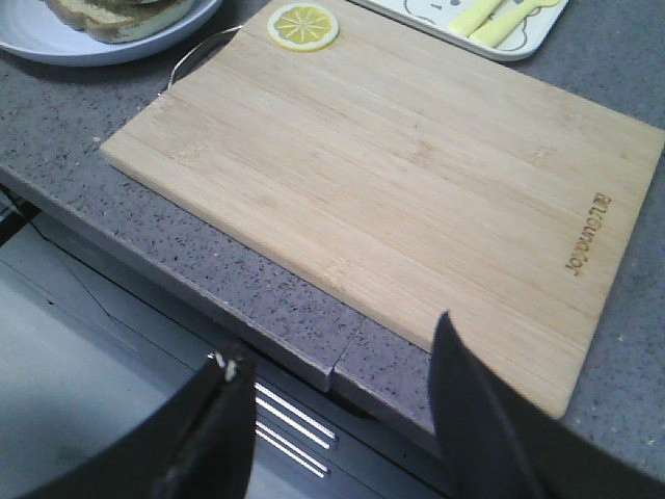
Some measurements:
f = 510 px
Depth estimate for the point at column 414, row 365, please.
(1) 0.651m
(2) 0.296m
(2)
Depth estimate for the point at column 456, row 313, please.
(1) 0.436m
(2) 0.297m
(2)
Depth estimate for the point at column 360, row 305, please.
(1) 0.304m
(2) 0.140m
(3) 0.030m
(4) 0.064m
(1)
Depth estimate for the point at column 520, row 68, please.
(1) 0.254m
(2) 0.433m
(3) 0.740m
(4) 0.149m
(2)
Depth estimate for the point at column 18, row 348, please.
(1) 0.557m
(2) 1.128m
(2)
Depth estimate for the point at column 654, row 124, please.
(1) 0.405m
(2) 0.601m
(1)
Camera-to-point at column 445, row 184 range?
(1) 0.344m
(2) 0.510m
(1)
If you stretched a string from the point at column 520, row 68 straight to the point at column 456, row 313, how long would it be?
(1) 0.122m
(2) 0.246m
(3) 0.061m
(4) 0.497m
(2)
